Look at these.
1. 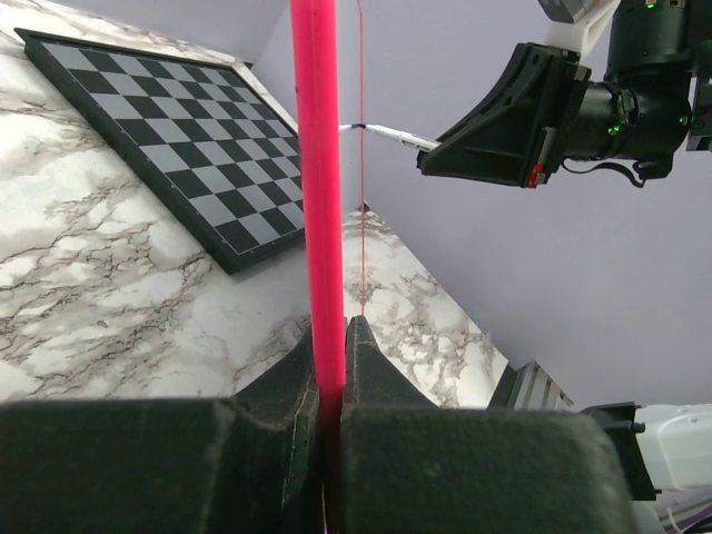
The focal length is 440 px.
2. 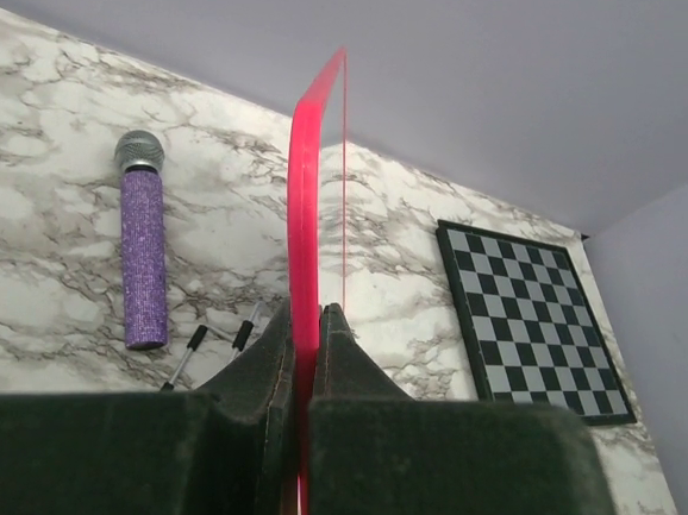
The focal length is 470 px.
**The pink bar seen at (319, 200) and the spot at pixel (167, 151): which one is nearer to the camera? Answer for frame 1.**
The pink bar seen at (319, 200).

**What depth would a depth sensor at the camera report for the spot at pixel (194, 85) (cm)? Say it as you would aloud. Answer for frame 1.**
Fifty-six centimetres.

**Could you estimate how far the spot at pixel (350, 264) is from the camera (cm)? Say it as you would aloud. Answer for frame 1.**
Fifty-six centimetres.

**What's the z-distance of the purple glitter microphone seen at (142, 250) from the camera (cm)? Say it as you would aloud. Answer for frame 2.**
Forty-five centimetres.

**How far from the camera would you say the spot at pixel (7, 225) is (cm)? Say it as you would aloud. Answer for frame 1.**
Thirty centimetres.

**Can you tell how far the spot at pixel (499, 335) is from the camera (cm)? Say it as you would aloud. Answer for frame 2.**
Sixty-six centimetres.

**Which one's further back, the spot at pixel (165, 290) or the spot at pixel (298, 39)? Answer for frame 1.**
The spot at pixel (165, 290).

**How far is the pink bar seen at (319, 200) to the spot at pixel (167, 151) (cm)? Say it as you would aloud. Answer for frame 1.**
Forty-one centimetres.

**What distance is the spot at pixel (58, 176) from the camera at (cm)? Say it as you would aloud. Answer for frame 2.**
Forty-seven centimetres.

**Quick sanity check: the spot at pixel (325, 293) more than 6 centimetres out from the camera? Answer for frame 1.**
Yes.

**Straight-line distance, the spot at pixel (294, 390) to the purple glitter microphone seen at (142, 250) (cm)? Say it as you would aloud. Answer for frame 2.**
Forty-one centimetres.

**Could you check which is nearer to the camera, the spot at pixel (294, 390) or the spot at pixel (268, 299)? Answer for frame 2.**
The spot at pixel (294, 390).

